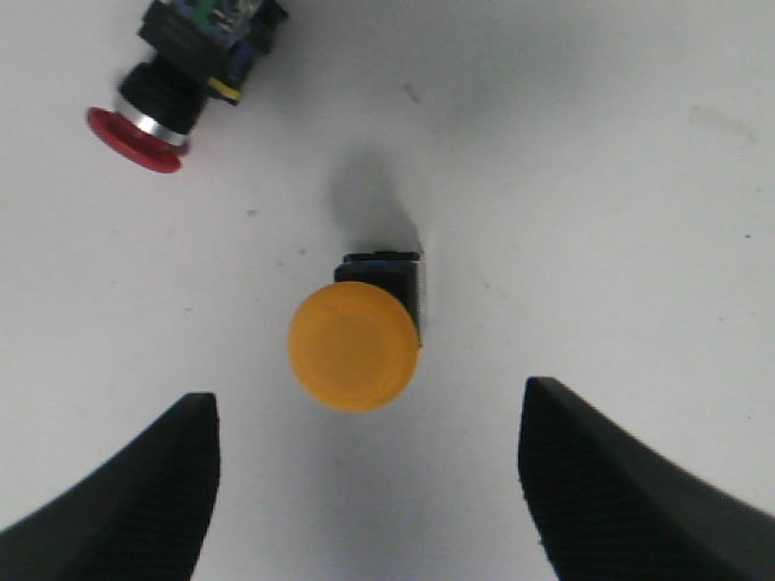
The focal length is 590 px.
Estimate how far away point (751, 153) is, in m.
0.211
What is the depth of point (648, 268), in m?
0.223
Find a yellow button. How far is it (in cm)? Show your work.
Position in the image: (354, 344)
Opposite edges: (288, 346), (418, 346)
Span in pixels = 418 − 288 = 130 px
Actual span ≈ 3.7 cm
Depth = focal length × actual span / span in pixels = 590 × 3.7 / 130 = 16.8 cm
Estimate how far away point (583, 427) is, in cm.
9.3
